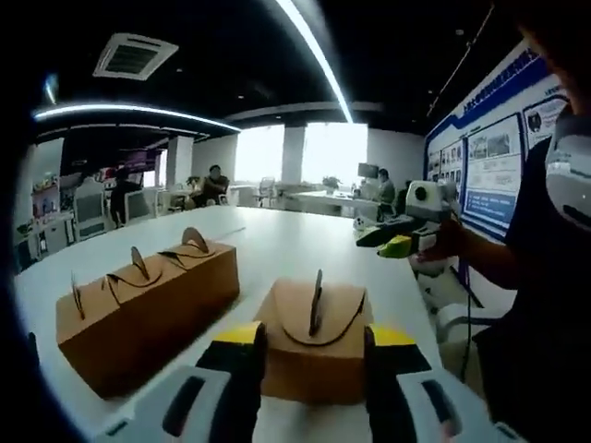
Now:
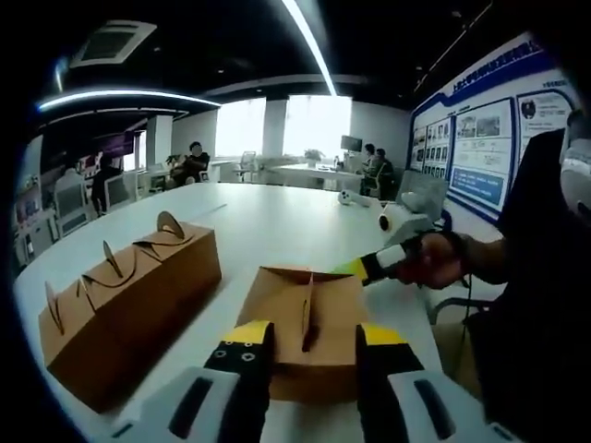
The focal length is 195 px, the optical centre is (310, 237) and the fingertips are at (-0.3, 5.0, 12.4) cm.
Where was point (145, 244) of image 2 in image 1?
[170, 254]
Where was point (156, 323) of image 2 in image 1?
[174, 325]
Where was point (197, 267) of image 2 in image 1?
[217, 280]
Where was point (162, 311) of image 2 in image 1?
[181, 315]
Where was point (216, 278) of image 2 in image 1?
[234, 293]
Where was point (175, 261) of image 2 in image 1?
[198, 272]
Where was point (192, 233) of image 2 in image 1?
[215, 249]
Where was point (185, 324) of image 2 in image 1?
[201, 330]
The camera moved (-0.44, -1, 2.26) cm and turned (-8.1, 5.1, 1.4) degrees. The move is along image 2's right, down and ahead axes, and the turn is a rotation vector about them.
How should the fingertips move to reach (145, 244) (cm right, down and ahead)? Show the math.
In image 1: (170, 254)
Lens distortion: too large to triangulate
Depth by eye: about 18.5 cm
Right of the camera: about -21.3 cm
Down from the camera: about 0.9 cm
From the fingertips = (right, down, depth) - fingertips = (-21.3, 0.9, 18.5) - (-0.3, 5.0, 12.4) = (-21.0, -4.1, 6.1) cm
Between the fingers? no
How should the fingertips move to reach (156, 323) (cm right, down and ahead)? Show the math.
In image 1: (174, 325)
Lens distortion: too large to triangulate
Depth by eye: about 15.1 cm
Right of the camera: about -17.2 cm
Down from the camera: about 9.7 cm
From the fingertips = (right, down, depth) - fingertips = (-17.2, 9.7, 15.1) - (-0.3, 5.0, 12.4) = (-16.9, 4.7, 2.7) cm
Between the fingers? no
